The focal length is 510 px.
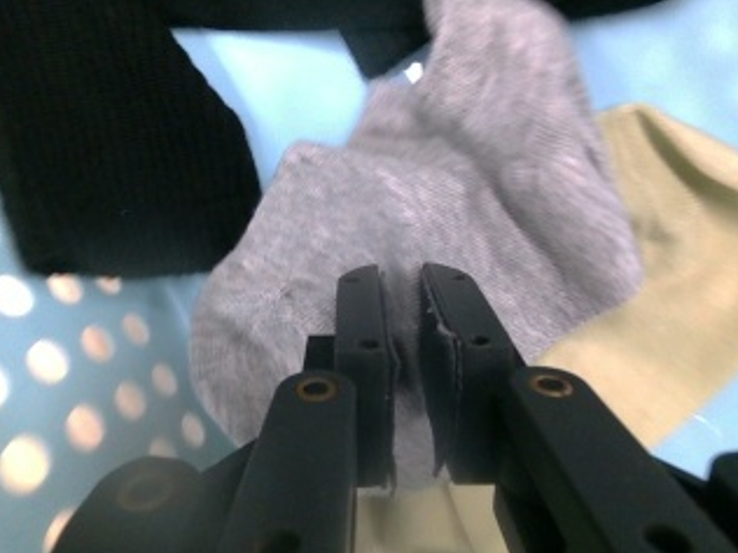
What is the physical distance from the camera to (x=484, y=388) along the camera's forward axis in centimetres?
7.6

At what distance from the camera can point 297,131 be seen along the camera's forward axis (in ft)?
0.47

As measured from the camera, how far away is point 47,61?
120 millimetres

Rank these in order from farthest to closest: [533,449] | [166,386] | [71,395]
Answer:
[166,386] > [71,395] > [533,449]

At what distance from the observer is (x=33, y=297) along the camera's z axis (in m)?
0.10

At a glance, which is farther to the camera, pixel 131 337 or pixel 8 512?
pixel 131 337

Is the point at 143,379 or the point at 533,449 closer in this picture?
the point at 533,449

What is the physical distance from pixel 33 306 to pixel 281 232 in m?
0.05

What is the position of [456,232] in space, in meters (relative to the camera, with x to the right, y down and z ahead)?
(0.019, -0.010, 0.109)

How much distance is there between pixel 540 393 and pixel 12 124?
123mm

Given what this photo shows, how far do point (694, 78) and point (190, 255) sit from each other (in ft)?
0.46

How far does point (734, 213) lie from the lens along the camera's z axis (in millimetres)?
128

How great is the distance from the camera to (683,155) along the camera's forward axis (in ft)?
0.42

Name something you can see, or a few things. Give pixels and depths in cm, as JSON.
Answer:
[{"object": "black garment", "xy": [96, 138], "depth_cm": 12.1}, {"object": "grey sock", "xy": [447, 218], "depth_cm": 10.9}, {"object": "cream sock", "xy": [704, 278], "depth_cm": 13.1}]

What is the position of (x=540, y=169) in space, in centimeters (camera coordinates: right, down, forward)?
(3.4, -2.2, 10.2)

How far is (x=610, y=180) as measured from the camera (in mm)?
103

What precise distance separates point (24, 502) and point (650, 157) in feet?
0.50

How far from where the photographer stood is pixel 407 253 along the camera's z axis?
0.11 meters
